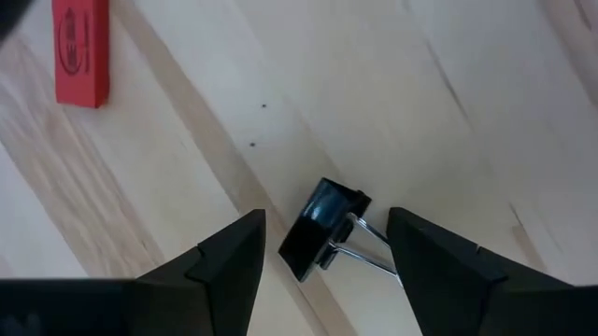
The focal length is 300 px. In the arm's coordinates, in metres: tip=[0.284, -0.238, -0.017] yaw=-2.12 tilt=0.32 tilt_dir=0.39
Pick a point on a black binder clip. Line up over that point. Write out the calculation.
Black binder clip: at (322, 229)
Spot straight below the gripper: (329, 223)
Error right in the image ~ 0.000 m
Error up in the image ~ 0.004 m
Image right, in the arm's axes = (cos(yaw), sin(yaw)) = (cos(-2.12), sin(-2.12)) = (-0.522, -0.853)
Image up, in the arm's axes = (-sin(yaw), cos(yaw)) = (0.853, -0.522)
Move = error right * image right + error up * image up = 0.000 * (-0.522, -0.853) + 0.004 * (0.853, -0.522) = (0.003, -0.002) m
Target = tip + move = (0.284, -0.238) + (0.003, -0.002) = (0.287, -0.240) m
Distance to move = sqrt(0.003**2 + (-0.002)**2) = 0.004 m
Lined up before moving (within 0.02 m)? 0.004 < 0.02, so yes
